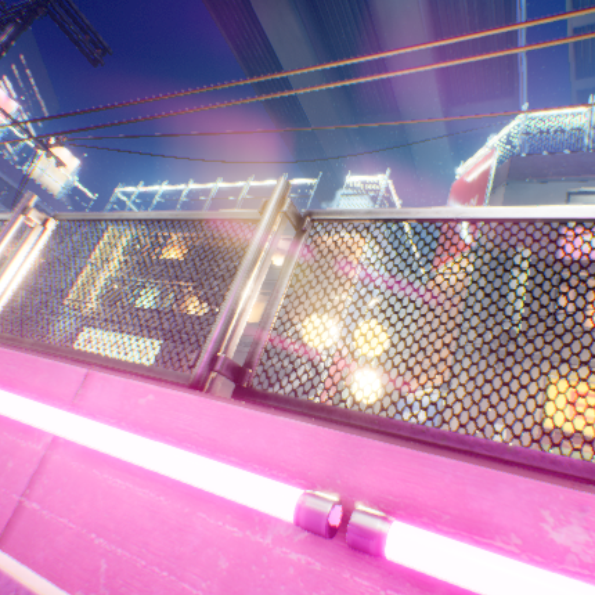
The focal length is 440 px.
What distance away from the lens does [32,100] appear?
271 feet

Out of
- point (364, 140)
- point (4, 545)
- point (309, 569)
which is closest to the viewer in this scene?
point (309, 569)

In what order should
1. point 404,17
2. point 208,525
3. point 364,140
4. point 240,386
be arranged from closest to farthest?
point 208,525 < point 240,386 < point 404,17 < point 364,140

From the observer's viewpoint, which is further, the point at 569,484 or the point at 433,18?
the point at 433,18

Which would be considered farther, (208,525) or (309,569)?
(208,525)

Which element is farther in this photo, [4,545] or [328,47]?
[328,47]

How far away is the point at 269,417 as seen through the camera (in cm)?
147

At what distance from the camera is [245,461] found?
4.67ft

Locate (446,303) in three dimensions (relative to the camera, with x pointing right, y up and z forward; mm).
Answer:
(4877, -232, 14036)

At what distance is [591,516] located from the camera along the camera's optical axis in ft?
3.14

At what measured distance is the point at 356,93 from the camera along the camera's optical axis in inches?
1204

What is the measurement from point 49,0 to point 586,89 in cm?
2515

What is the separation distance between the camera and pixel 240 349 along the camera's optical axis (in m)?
19.1

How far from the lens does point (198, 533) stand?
4.49 ft

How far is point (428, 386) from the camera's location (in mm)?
12944

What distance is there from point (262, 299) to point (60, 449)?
1955 cm

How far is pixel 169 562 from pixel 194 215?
223 centimetres

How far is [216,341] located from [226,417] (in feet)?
2.15

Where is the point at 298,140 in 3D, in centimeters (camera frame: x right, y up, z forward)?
(25, 1250, 3626)

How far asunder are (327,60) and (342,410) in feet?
101

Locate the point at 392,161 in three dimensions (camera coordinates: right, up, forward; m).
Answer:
(7.61, 10.61, 34.85)

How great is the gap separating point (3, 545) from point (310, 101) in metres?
32.2

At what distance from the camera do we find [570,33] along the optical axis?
2139cm
